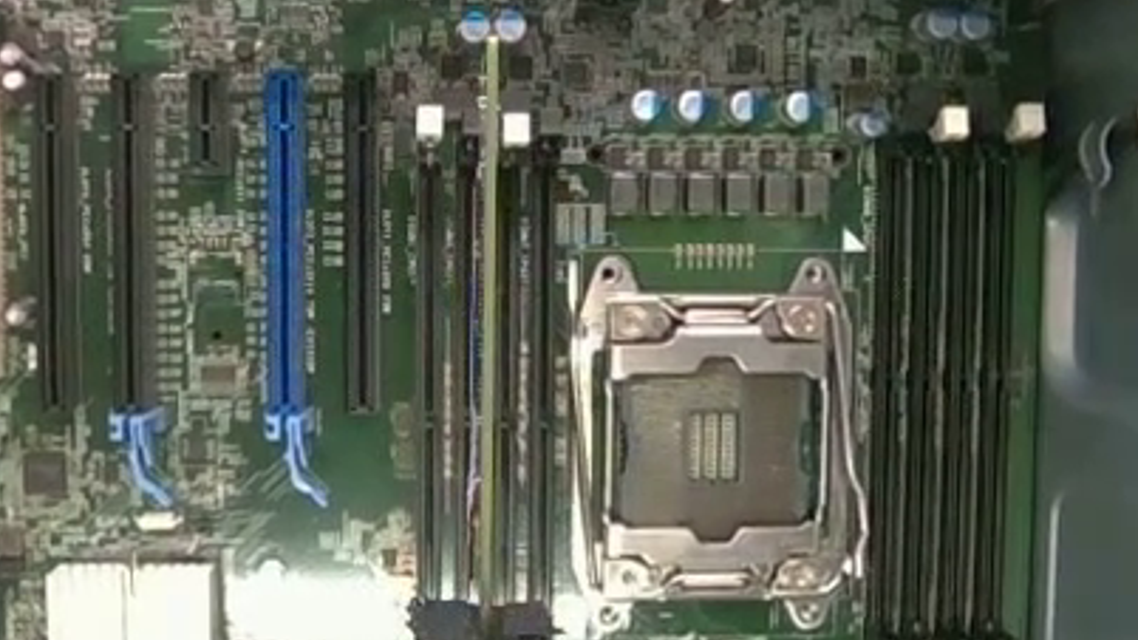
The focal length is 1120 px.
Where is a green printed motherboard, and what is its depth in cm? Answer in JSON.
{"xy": [360, 270], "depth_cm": 30.3}
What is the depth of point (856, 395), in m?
0.307
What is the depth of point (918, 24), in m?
0.302
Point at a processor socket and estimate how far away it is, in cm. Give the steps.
Location: (717, 482)
Opposite edges: (719, 295), (719, 596)
Size in the image = 596 - 295 = 301 px
Real size ≈ 8.2 cm
Distance = focal length * real size / size in the image = 1120 * 8.2 / 301 = 30.5 cm
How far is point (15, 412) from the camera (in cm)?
30.5
